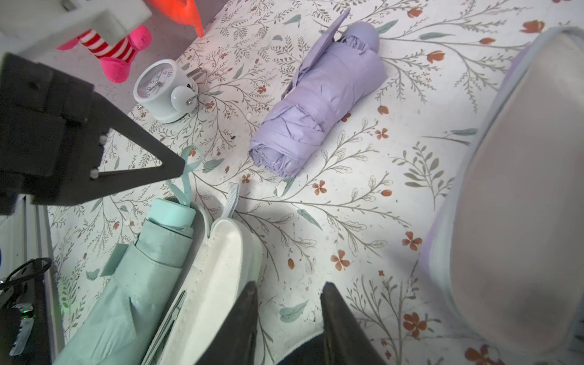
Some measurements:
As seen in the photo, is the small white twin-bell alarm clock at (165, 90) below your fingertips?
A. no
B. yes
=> A
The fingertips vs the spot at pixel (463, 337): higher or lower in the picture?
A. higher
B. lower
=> A
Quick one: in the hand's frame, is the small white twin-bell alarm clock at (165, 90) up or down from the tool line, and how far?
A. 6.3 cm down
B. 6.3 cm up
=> B
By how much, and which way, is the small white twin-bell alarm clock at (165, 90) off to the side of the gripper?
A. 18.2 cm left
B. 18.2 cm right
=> A
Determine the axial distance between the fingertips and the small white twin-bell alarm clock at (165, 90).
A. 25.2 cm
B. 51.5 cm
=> A
